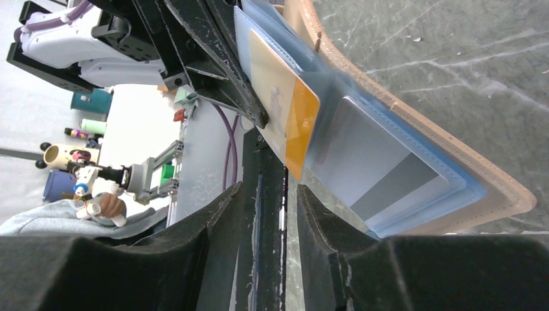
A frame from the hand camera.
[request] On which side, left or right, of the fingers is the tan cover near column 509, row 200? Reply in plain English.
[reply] In the photo, the tan cover near column 509, row 200 is found to the right of the gripper.
